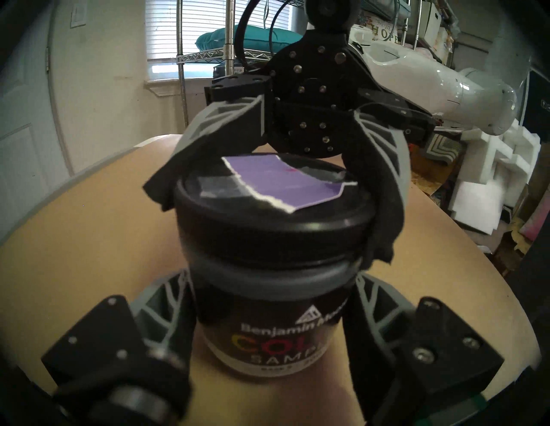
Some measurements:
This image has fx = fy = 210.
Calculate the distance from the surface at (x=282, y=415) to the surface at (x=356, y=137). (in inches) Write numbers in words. Five inches.
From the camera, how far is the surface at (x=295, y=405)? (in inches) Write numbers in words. Three inches.
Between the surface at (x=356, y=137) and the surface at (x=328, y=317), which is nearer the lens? The surface at (x=328, y=317).
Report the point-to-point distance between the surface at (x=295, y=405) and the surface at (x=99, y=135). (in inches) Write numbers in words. Forty-three inches.
